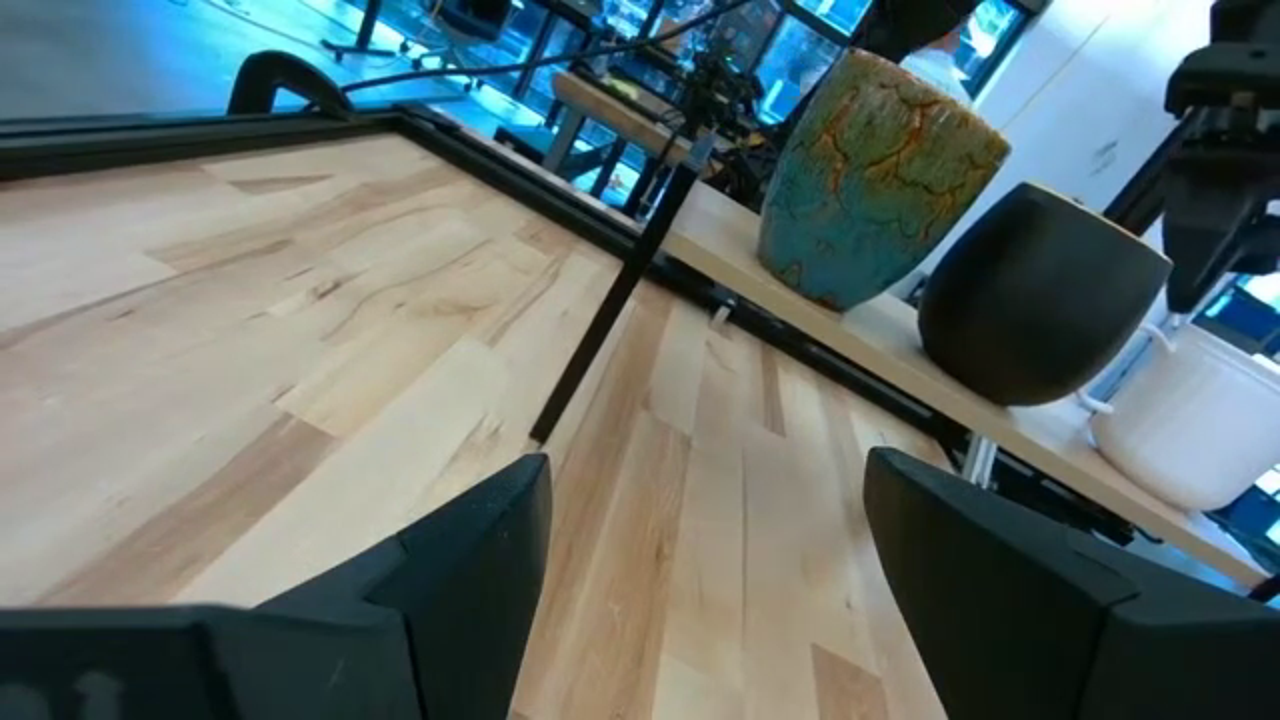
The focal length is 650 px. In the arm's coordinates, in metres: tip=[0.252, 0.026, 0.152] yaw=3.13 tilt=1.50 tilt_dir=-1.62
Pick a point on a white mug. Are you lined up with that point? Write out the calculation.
White mug: at (1189, 421)
Where the gripper would land if lowered straight down: below the picture
Gap right in the picture ~ 0.314 m
Gap up in the picture ~ 0.225 m
Picture right, in the arm's axes = (cos(yaw), sin(yaw)) = (cos(3.13), sin(3.13)) = (-1.000, 0.012)
Picture up, in the arm's axes = (-sin(yaw), cos(yaw)) = (-0.012, -1.000)
Move = gap right * picture right + gap up * picture up = 0.314 * (-1.000, 0.012) + 0.225 * (-0.012, -1.000) = (-0.317, -0.221) m
Goal = tip + move = (0.252, 0.026) + (-0.317, -0.221) = (-0.065, -0.195) m
Length of the move = sqrt((-0.317)**2 + (-0.221)**2) = 0.386 m
Lined up (within 0.02 m)? 0.386 >= 0.02, so no
